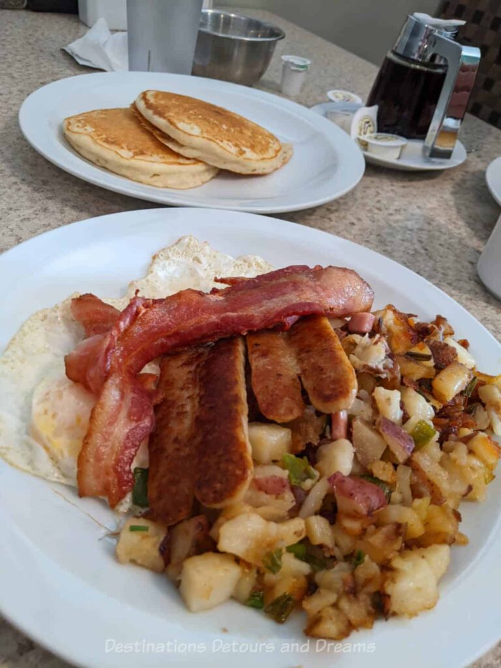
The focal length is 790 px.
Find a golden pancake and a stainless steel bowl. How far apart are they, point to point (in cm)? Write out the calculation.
Golden pancake: pixel (212, 133), depth: about 57.7 cm
Stainless steel bowl: pixel (233, 47), depth: about 73.4 cm
Offset in the image plane: about 12.1 cm
Depth offset = 73.4 - 57.7 = 15.7 cm
Straight-line distance = sqrt(offset in the image plane^2 + depth offset^2) = sqrt(12.1^2 + 15.7^2) = 19.8 cm
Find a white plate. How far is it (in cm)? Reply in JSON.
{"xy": [227, 190], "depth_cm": 58.0}
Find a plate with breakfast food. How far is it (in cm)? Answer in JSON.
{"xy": [190, 141], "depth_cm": 56.3}
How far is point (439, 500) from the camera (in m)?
0.389
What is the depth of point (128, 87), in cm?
68.0
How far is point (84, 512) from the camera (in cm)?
37.3
